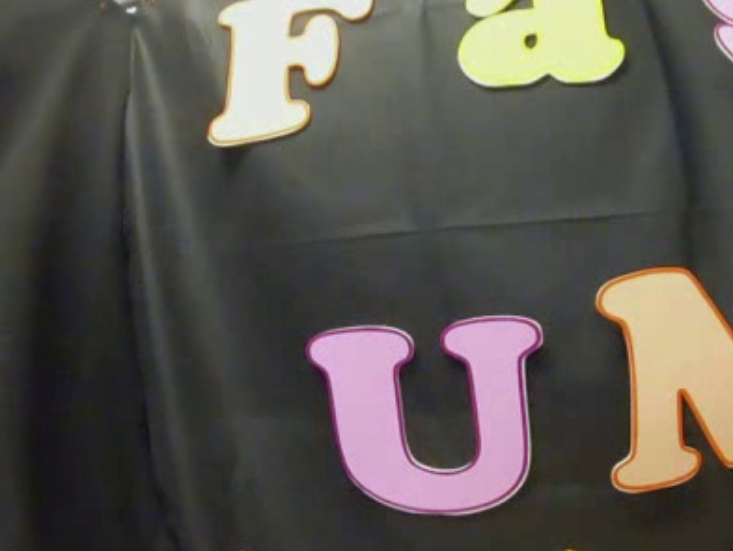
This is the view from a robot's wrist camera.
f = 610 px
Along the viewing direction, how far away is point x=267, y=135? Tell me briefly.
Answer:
Somewhere near 35.6 in.
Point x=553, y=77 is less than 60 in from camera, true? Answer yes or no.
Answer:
Yes.
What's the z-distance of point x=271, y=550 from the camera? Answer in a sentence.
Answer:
That's 30.8 in.
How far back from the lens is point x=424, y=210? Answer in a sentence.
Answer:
It's roughly 31.5 in from the lens.
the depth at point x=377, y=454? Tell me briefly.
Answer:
Depth: 29.8 in.
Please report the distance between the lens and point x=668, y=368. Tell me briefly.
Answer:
About 25.5 in from the camera.
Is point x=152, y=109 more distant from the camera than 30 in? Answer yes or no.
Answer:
Yes.
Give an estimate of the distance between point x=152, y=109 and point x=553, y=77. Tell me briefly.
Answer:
Approximately 27.1 in.
